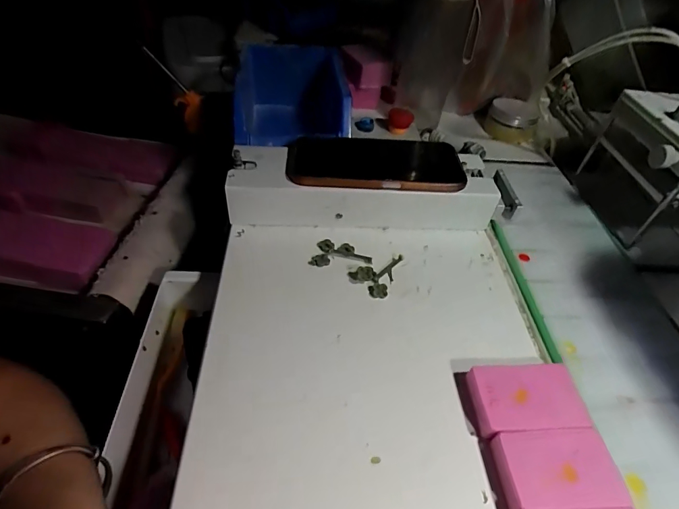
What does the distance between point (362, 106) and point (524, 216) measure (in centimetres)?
28.5

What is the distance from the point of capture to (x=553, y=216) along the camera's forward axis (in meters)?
0.42

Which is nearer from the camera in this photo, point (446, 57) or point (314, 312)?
point (314, 312)

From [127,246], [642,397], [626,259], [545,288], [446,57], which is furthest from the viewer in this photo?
[446,57]

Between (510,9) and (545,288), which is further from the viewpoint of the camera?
(510,9)

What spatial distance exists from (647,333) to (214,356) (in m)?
0.36

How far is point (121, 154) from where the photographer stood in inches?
24.52

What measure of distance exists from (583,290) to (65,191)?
2.073 ft

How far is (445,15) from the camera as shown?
43.2cm

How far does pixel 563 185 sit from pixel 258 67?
0.49 meters

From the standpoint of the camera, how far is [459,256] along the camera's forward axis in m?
0.38

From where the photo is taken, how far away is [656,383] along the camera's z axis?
299mm

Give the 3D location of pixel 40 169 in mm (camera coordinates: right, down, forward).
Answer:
(-418, -119, 568)

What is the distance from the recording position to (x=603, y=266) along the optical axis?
0.38m

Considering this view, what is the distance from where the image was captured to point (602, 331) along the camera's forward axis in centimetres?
32.5

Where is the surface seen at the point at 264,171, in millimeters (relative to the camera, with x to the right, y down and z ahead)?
(-71, -79, 385)

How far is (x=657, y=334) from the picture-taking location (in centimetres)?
33.2

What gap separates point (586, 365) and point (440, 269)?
5.19 inches

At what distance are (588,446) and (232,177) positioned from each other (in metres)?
0.33

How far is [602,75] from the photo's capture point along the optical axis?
56.6 centimetres

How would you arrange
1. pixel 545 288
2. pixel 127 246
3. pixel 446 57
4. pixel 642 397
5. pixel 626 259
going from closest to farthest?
pixel 642 397 → pixel 545 288 → pixel 626 259 → pixel 127 246 → pixel 446 57

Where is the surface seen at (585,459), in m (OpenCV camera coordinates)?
(0.147, 0.123, 0.243)

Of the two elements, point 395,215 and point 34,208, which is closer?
point 395,215
